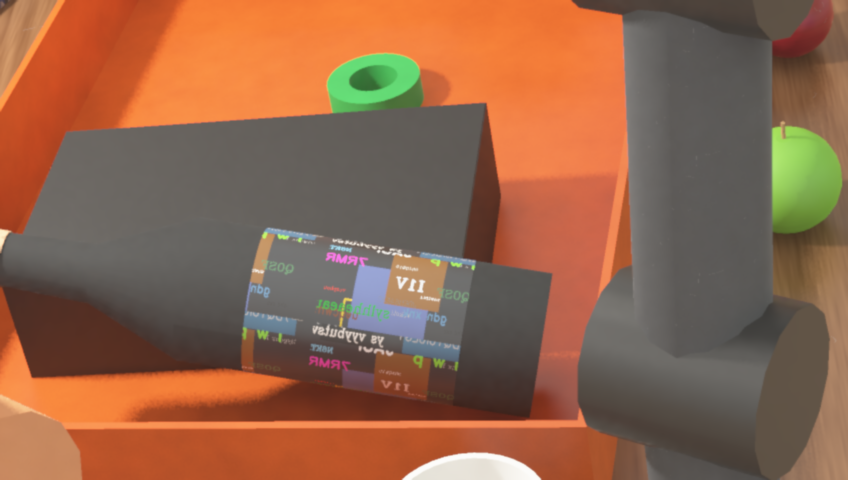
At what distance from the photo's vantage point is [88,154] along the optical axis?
1289 millimetres

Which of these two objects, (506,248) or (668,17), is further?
(506,248)

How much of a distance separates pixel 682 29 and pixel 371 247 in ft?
1.255

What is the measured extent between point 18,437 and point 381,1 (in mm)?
713

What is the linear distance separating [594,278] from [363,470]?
0.232 m

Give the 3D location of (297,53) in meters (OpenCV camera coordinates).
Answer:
(-0.086, -0.127, 1.487)

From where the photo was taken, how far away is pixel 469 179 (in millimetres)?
1207

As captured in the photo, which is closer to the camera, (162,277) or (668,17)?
(668,17)

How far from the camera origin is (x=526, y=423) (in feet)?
3.367

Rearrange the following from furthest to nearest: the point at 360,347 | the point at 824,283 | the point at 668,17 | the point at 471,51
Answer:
the point at 471,51
the point at 824,283
the point at 360,347
the point at 668,17

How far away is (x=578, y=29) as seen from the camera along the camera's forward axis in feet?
4.779

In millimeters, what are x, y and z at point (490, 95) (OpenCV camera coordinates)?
(43, -93, 1405)

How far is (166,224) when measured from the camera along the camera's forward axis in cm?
121.6

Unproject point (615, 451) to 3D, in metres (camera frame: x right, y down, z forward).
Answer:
(0.098, 0.108, 1.113)

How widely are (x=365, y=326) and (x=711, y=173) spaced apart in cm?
33.7

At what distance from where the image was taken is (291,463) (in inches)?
41.86

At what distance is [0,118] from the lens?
4.391ft

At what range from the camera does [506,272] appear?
1.112m

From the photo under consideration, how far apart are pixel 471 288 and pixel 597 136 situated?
27.7 centimetres

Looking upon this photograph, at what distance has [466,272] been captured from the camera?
3.633 ft

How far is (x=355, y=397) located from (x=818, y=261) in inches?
10.68

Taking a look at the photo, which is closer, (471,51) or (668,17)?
(668,17)

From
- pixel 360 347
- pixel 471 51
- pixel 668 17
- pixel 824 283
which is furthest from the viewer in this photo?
pixel 471 51
